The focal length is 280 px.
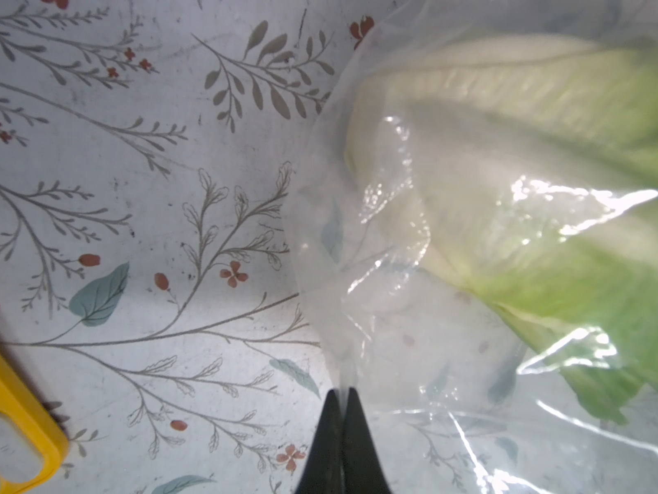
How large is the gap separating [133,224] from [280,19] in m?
0.110

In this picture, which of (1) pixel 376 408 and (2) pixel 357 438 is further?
(1) pixel 376 408

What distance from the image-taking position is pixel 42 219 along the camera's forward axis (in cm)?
12.6

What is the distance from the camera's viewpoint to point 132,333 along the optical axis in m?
0.137

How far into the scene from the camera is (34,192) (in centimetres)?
12.4

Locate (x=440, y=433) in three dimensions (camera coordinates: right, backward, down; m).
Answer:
(0.065, -0.159, 0.102)

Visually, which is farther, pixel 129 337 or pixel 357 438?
pixel 129 337

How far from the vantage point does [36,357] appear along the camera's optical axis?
0.438ft

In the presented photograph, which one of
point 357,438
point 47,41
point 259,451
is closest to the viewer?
point 357,438

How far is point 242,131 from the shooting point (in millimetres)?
130

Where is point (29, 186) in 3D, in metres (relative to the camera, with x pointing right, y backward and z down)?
(-0.128, -0.123, -0.024)

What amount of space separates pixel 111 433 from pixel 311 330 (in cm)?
10.9

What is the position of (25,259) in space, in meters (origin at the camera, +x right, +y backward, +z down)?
(-0.133, -0.127, 0.005)

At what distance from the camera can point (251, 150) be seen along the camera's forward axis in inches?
5.20

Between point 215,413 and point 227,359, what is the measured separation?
0.029 m

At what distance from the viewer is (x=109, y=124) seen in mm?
124

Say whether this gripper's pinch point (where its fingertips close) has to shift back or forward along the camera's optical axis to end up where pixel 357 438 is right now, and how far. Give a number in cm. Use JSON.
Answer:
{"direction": "back", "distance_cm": 2.4}

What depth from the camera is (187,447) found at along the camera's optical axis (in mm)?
149

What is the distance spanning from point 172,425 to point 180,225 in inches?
3.83

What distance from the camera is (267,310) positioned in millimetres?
144

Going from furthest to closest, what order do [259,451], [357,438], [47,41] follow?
1. [259,451]
2. [47,41]
3. [357,438]

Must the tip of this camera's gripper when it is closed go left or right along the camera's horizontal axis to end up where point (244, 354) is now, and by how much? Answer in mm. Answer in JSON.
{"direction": "left", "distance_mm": 48}

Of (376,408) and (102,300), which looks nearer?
(102,300)

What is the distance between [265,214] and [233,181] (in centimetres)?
2.0

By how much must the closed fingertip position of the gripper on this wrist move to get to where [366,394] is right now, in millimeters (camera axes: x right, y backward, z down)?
(17, -57, 26)

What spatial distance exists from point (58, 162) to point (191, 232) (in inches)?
2.32

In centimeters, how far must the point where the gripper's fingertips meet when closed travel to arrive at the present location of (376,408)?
7.2
